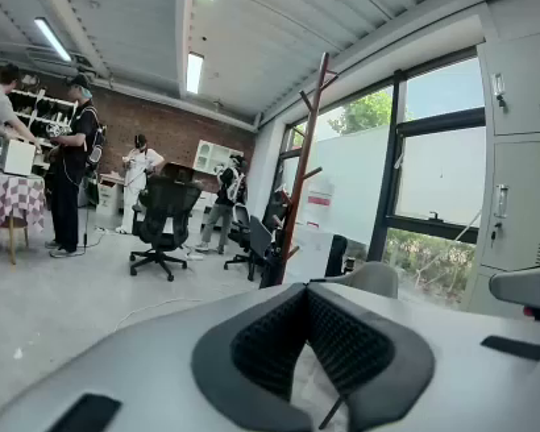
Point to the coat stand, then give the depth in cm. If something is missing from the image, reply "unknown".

(303, 161), 73cm

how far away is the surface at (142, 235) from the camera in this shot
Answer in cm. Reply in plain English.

I'd say 181cm.

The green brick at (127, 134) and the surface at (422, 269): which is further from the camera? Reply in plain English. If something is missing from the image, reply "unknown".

unknown

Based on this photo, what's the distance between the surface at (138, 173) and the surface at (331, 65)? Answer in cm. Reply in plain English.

It comes to 307cm.

